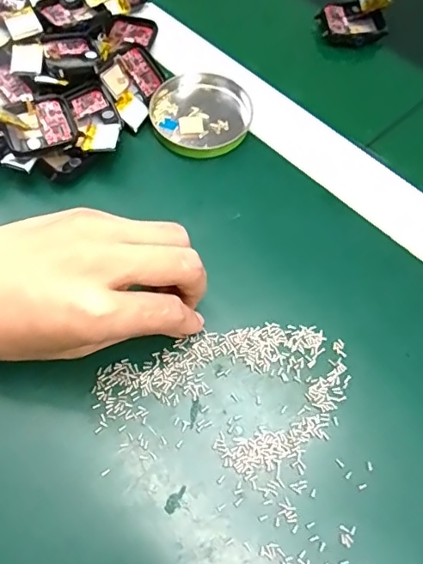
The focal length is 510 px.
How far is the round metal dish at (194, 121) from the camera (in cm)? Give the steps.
Edges: (148, 116), (253, 116)
True size ≈ 7.0 cm
Apparent size = 253 − 148 = 105 px
Distance = focal length × true size ÷ apparent size = 510 × 7.0 ÷ 105 = 34.0 cm
